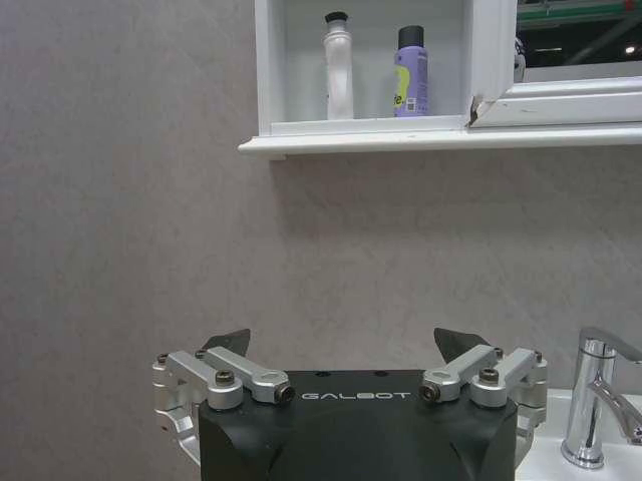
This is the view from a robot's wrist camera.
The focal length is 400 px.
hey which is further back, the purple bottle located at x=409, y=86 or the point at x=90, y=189 The point at x=90, y=189.
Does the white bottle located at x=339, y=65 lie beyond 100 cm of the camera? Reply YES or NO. NO.
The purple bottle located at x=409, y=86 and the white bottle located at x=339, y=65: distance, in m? About 0.099 m.
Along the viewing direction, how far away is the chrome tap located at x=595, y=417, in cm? About 51.5 cm.
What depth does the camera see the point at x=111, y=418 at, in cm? About 75.4 cm.
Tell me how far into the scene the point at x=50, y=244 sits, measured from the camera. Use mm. About 720 mm.
